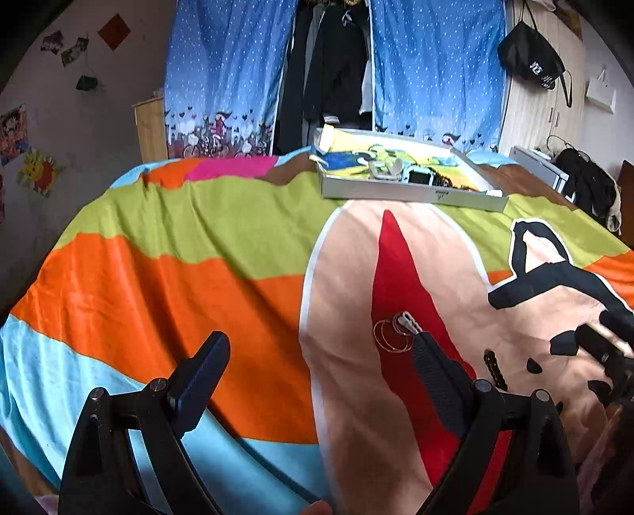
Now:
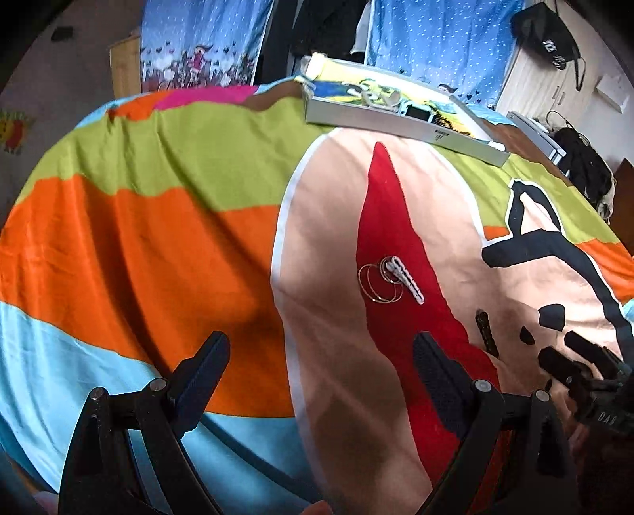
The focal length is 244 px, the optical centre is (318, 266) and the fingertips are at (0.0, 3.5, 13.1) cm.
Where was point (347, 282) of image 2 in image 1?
[363, 336]
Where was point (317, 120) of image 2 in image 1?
[332, 195]
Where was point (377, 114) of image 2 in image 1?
[382, 185]
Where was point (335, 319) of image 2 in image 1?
[354, 368]
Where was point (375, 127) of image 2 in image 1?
[382, 196]
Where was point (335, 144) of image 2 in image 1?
[349, 216]
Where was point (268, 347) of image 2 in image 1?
[297, 389]
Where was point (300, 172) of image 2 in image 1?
[321, 245]
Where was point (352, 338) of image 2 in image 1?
[369, 383]
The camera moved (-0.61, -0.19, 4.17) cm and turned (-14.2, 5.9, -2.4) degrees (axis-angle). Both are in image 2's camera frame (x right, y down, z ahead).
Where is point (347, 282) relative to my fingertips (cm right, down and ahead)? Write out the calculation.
In image 1: (363, 336)
Lens distortion: too large to triangulate
Depth ≈ 22.4 cm
Right of the camera = (x - centre x) × depth / focal length = (347 - 318) × 22.4 / 244 = 2.7 cm
Down from the camera = (y - centre y) × depth / focal length = (282 - 266) × 22.4 / 244 = 1.5 cm
From the fingertips = (right, down, depth) - fingertips = (2.7, 1.5, 22.4) - (0.0, 3.5, 13.1) = (2.7, -2.0, 9.3) cm
Between the fingers? no
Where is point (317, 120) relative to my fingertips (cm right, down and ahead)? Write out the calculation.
In image 1: (332, 195)
Lens distortion: too large to triangulate
Depth ≈ 25.7 cm
Right of the camera ≈ 0.0 cm
Down from the camera ≈ -17.7 cm
From the fingertips = (right, down, depth) - fingertips = (0.0, -17.7, 25.7) - (0.0, 3.5, 13.1) = (0.0, -21.2, 12.6) cm
Between the fingers? no
